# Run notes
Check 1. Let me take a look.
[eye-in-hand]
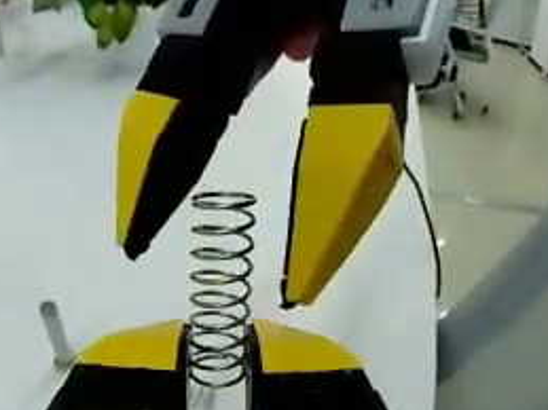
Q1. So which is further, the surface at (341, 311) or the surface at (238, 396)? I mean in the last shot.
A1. Probably the surface at (341, 311).

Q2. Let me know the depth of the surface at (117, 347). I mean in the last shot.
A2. It's 0.091 m away.

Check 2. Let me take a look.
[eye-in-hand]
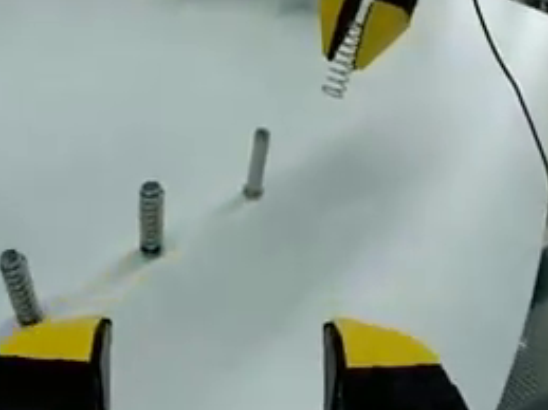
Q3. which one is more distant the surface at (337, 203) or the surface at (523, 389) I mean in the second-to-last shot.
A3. The surface at (523, 389) lies farther out.

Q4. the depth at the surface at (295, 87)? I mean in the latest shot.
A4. 0.536 m, roughly.

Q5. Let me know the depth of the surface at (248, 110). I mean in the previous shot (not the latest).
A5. 0.654 m, roughly.

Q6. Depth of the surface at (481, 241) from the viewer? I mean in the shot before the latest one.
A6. Looks like 1.694 m.

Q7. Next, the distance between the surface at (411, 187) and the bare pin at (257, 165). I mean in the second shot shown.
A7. Approximately 0.155 m.

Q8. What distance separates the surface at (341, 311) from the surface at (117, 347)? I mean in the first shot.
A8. I get 0.271 m.

